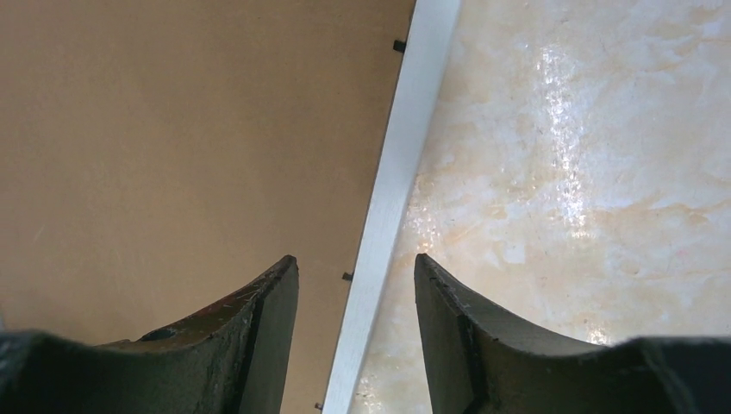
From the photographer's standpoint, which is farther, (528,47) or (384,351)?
(384,351)

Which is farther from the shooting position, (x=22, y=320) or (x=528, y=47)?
(x=22, y=320)

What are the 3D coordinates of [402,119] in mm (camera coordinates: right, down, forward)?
(20, -48, 197)

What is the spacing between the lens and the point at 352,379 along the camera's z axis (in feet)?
0.91

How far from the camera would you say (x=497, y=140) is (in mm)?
191

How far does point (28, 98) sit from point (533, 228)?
0.33 m

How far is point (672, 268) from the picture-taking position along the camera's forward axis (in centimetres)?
19.3

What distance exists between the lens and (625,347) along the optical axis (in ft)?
0.12

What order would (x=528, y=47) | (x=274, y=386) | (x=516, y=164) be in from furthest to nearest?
(x=516, y=164) → (x=528, y=47) → (x=274, y=386)

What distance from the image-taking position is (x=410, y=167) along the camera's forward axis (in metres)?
0.21

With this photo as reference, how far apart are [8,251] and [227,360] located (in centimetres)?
35.1

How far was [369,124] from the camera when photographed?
0.663 ft

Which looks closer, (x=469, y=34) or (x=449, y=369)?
(x=449, y=369)

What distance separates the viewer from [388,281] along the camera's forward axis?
241mm

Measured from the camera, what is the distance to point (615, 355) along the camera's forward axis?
0.122ft

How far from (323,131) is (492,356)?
0.17 metres

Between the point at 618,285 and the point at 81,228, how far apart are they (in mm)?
360

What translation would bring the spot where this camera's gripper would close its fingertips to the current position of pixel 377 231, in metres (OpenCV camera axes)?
(0.011, -0.007, 0.077)

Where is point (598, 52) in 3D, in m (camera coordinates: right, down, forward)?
(0.105, -0.071, 0.166)

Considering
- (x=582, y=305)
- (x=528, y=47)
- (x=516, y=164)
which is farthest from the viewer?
(x=582, y=305)

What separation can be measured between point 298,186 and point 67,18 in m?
0.17

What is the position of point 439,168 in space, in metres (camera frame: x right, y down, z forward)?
(0.040, -0.022, 0.205)

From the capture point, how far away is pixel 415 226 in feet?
0.72

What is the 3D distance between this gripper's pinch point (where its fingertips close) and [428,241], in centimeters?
8.5

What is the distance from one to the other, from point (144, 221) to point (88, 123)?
0.07 metres

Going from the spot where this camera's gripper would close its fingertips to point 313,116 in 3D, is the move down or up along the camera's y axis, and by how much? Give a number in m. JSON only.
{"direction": "up", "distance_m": 0.072}

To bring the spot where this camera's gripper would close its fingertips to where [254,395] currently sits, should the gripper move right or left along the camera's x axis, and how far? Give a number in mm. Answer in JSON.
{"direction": "left", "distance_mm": 22}
